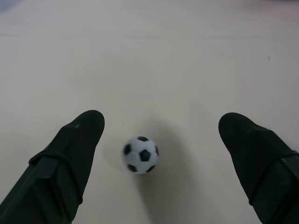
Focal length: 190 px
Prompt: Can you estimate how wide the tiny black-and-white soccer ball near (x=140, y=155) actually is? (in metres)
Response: 0.021 m

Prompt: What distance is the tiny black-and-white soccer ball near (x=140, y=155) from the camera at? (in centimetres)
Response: 11.0 cm

